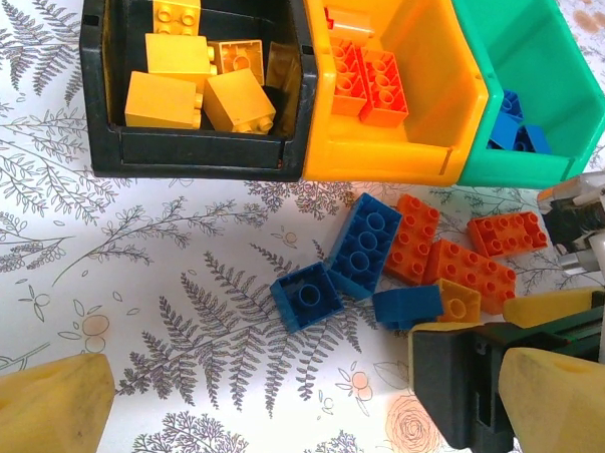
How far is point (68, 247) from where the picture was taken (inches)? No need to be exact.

about 9 in

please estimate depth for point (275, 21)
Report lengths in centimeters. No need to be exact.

about 27 cm

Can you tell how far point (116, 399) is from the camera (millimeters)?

about 197 mm

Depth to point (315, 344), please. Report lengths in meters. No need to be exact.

about 0.24 m

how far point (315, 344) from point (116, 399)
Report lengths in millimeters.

about 113 mm

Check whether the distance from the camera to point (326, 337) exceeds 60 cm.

nope

